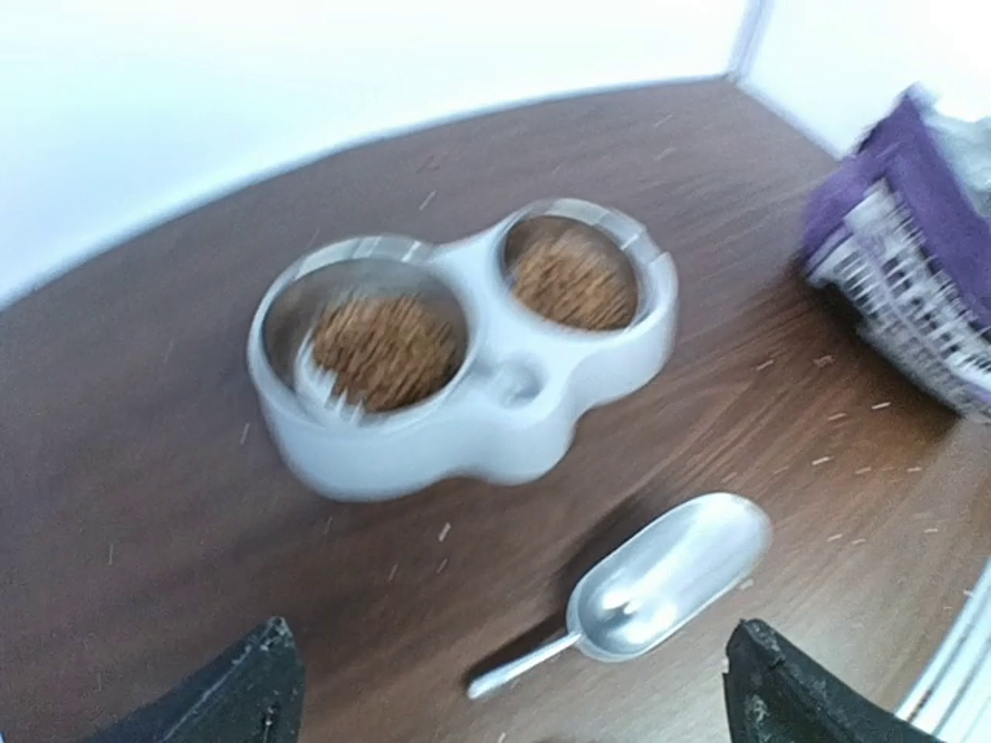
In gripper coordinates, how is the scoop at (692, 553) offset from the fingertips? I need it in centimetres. Measured from the fingertips in the gripper frame, the scoop at (692, 553) lies 10 centimetres to the right, 10 centimetres down and 14 centimetres forward.
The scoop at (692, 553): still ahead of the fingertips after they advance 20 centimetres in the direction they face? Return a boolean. false
